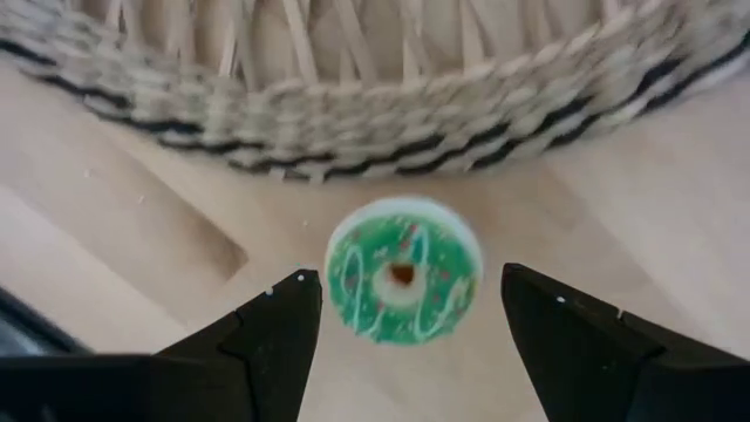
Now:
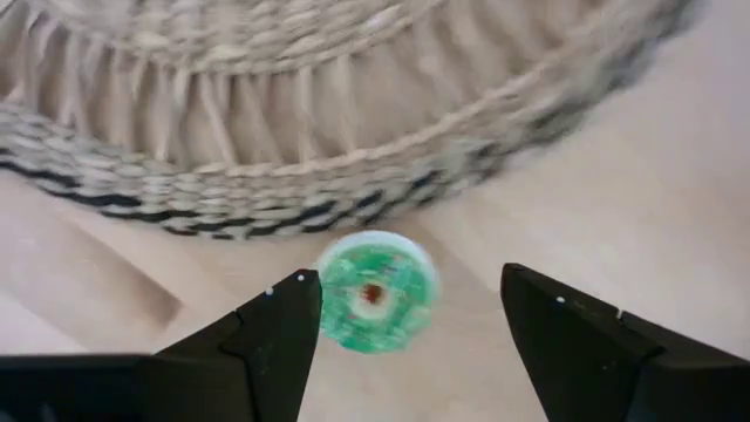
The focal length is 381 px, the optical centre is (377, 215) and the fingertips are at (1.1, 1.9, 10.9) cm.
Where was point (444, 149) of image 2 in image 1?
[600, 65]
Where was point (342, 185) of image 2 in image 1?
[456, 113]
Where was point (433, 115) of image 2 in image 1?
[598, 11]
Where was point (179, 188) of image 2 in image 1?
[248, 112]
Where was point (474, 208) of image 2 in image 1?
[629, 149]
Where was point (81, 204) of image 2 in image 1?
[136, 131]
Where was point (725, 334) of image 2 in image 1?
out of view
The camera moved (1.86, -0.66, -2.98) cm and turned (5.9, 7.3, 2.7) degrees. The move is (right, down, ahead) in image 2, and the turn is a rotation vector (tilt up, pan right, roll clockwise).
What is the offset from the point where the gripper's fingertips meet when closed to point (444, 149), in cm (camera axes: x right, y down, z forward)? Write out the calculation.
Match in image 1: (600, 65)
Lens distortion: small
Without the rotation = (600, 65) rotated by (-5.9, -7.3, -2.7) degrees = (527, 108)
Parallax in x = 527 - 444 = 83 px
Pixels from centre = 527 - 377 = 150 px
Depth = (focal length · move right - pixels from centre · move ahead) / parallax = (381 · 1.86 - 150 · (-2.98)) / 83 = (708.66 - (-447)) / 83 = 1155.66 / 83 = 13.9 cm
Right of the camera = (x - centre x) · depth / focal length = (444 - 377) · 13.9 / 381 = 2.4 cm
Down from the camera = (y - centre y) · depth / focal length = (149 - 215) · 13.9 / 381 = -2.4 cm
From the fingertips = (right, down, depth) - fingertips = (2.4, -2.4, 13.9) - (1.1, 1.9, 10.9) = (1.3, -4.3, 3.0) cm
Would the fingertips close on that exact spot? no
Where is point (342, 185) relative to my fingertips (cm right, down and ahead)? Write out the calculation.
Match in image 1: (456, 113)
Lens distortion: small
Without the rotation = (456, 113) rotated by (-5.9, -7.3, -2.7) degrees = (401, 153)
Parallax in x = 401 - 342 = 59 px
Pixels from centre = 401 - 377 = 24 px
Depth = (focal length · move right - pixels from centre · move ahead) / parallax = (381 · 1.86 - 24 · (-2.98)) / 59 = (708.66 - (-71.52)) / 59 = 780.18 / 59 = 13.2 cm
Right of the camera = (x - centre x) · depth / focal length = (342 - 377) · 13.2 / 381 = -1.2 cm
Down from the camera = (y - centre y) · depth / focal length = (185 - 215) · 13.2 / 381 = -1.0 cm
From the fingertips = (right, down, depth) - fingertips = (-1.2, -1.0, 13.2) - (1.1, 1.9, 10.9) = (-2.3, -2.9, 2.3) cm
Would the fingertips close on that exact spot? no
